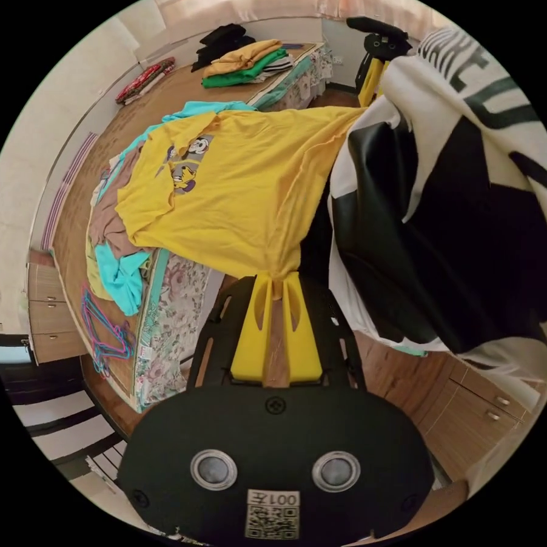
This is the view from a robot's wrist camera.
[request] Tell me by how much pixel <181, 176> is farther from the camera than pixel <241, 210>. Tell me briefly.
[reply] Something like 3.4 inches.
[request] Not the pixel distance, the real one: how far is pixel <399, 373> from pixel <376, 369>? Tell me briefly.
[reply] Best guess: 7.0 inches.
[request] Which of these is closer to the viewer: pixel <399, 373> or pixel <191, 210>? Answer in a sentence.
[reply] It looks like pixel <191, 210> is nearer.
